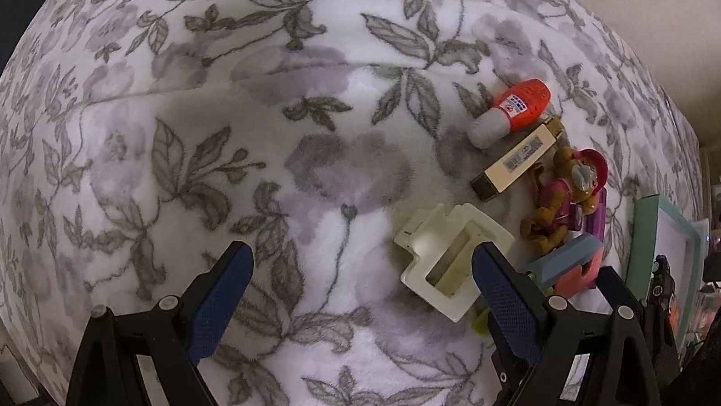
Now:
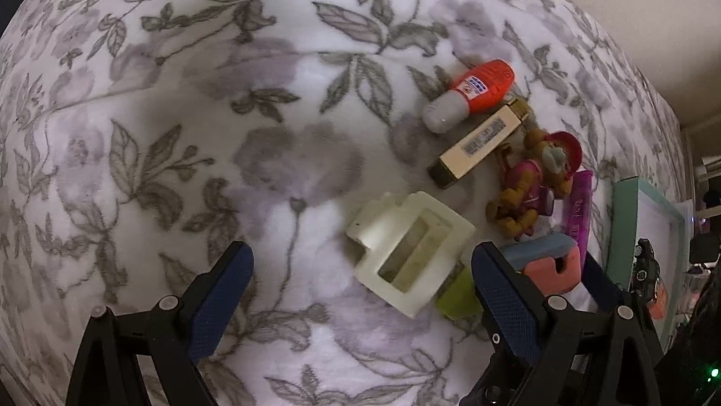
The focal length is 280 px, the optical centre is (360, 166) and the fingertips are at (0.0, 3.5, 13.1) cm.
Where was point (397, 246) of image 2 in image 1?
[444, 254]
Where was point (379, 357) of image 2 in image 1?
[416, 360]
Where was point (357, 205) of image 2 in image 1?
[406, 213]
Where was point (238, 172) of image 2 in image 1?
[291, 177]
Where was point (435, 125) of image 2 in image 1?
[479, 141]
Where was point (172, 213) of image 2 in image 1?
[219, 214]
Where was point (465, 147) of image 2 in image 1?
[507, 163]
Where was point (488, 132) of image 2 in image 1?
[527, 149]
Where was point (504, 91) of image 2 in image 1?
[541, 110]
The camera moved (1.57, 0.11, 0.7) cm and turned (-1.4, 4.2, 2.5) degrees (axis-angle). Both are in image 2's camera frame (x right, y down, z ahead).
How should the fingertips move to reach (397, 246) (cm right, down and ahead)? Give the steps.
In image 1: (444, 254)
Lens distortion: too large to triangulate
Depth ≈ 12.1 cm
Right of the camera = (x − centre x) × depth / focal length = (397 − 360) × 12.1 / 280 = 1.6 cm
Down from the camera = (y − centre y) × depth / focal length = (246 − 166) × 12.1 / 280 = 3.5 cm
Offset = (right, down, depth) − fingertips = (1.6, 3.5, 12.1) − (0.0, 3.5, 13.1) = (1.6, 0.0, -1.0) cm
Between the fingers? yes
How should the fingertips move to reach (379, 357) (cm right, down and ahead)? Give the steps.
In image 1: (416, 360)
Lens distortion: too large to triangulate
Depth ≈ 12.5 cm
Right of the camera ≈ 1.0 cm
Down from the camera ≈ 10.2 cm
Offset = (right, down, depth) − fingertips = (1.0, 10.2, 12.5) − (0.0, 3.5, 13.1) = (1.0, 6.7, -0.6) cm
Between the fingers? no
